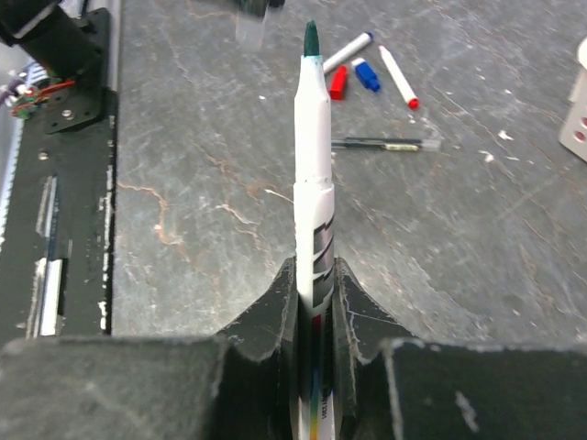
viewer distance to the blue cap @ [365, 75] (centimeters)	36.1
range offset the red cap @ [337, 82] behind the white pen @ [313, 165] (centimeters)	27.3
camera-nearest of point [295, 291] and point [7, 220]	point [295, 291]
Euclidean the blue cap @ [365, 75]–the red cap @ [337, 82] (centimeters)	2.6
point [306, 184] observed depth (centimeters)	9.5
depth offset point [31, 88] relative to point [526, 76] (centimeters)	16.7
point [365, 93] depth (from camera) (centimeters)	36.6
depth at point [373, 183] (centimeters)	32.2
